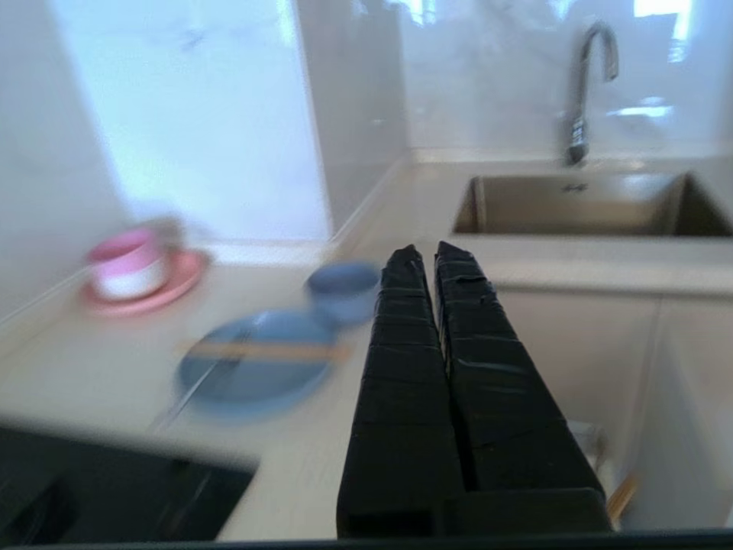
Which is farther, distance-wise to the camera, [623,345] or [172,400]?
[623,345]

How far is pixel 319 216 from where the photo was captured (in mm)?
845

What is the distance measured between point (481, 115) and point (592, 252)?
650 mm

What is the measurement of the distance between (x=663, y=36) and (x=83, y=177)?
1246 mm

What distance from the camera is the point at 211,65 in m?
0.744

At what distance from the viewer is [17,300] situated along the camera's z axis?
29.41 inches

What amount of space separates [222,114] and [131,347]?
37.4 cm

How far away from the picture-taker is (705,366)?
0.835m

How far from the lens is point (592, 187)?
47.96 inches

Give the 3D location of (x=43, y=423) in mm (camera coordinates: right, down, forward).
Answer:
(-376, 173, 586)

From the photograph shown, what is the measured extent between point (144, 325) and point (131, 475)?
0.990 feet

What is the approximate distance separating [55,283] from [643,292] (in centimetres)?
96.1

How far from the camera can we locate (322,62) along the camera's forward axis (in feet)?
2.567

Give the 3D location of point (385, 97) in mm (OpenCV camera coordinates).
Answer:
(43, -407, 1145)

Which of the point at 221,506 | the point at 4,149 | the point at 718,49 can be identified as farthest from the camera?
the point at 718,49

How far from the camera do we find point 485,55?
1.255 m

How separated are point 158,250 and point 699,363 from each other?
0.943 meters

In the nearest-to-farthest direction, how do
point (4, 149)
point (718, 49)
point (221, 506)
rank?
point (221, 506), point (4, 149), point (718, 49)

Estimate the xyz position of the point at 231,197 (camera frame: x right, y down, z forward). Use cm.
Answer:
(-23.3, -13.3, 86.9)

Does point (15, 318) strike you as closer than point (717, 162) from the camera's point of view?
Yes

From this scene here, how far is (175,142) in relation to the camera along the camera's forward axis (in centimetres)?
83.7

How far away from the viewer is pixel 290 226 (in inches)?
34.23

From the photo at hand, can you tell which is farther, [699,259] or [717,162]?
[717,162]
